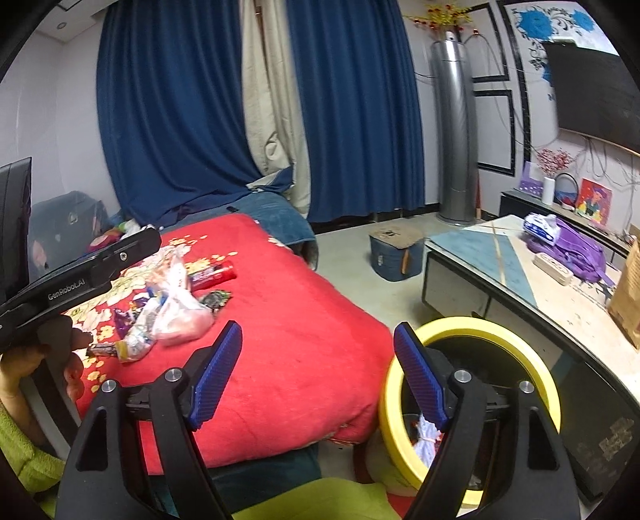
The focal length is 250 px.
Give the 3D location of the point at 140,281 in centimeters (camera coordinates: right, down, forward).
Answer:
(-36.4, 3.9, 40.7)

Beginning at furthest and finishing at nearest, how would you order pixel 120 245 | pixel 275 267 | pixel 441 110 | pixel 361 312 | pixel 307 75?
pixel 441 110, pixel 307 75, pixel 275 267, pixel 361 312, pixel 120 245

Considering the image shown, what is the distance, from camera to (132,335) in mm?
240

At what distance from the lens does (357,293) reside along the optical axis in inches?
51.63

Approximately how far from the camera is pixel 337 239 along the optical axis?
1.979 metres

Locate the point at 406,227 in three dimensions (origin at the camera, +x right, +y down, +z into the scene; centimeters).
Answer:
(55.3, -22.3, 146.3)

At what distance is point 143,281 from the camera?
0.412 m

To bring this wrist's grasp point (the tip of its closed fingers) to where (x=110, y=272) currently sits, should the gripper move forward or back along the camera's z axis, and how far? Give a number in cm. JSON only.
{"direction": "back", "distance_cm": 2.5}

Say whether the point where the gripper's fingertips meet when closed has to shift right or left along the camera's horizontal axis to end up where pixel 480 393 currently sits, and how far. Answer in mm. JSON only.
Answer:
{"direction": "right", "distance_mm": 54}

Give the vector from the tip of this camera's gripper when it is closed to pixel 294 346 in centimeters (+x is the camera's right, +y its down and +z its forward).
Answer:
(-2.7, 5.4, 12.8)

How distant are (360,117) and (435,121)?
0.833 metres

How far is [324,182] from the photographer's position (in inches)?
74.52

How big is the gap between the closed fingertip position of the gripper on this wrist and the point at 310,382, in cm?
12.1

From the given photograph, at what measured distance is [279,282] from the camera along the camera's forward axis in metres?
0.380

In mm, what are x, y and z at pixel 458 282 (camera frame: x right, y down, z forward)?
(453, 63, 699)

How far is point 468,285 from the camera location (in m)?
0.656

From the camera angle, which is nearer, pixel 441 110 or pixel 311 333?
pixel 311 333

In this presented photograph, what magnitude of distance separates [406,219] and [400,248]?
1118mm

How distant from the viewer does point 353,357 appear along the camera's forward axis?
0.800 feet

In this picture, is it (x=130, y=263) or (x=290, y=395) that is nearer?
(x=130, y=263)

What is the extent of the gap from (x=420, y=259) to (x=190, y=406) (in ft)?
4.691

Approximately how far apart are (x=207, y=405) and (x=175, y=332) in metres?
0.219

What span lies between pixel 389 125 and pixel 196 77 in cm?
161.8

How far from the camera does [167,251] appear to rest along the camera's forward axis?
0.556 meters

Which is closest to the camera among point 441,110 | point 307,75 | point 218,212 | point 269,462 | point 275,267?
point 269,462

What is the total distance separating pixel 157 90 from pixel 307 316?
1.962 meters
